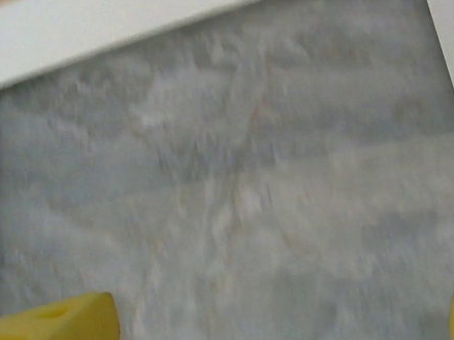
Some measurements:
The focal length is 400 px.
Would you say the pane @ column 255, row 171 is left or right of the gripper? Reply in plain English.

Looks like left.

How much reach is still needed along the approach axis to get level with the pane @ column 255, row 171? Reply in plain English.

Approx. 10.7 cm.

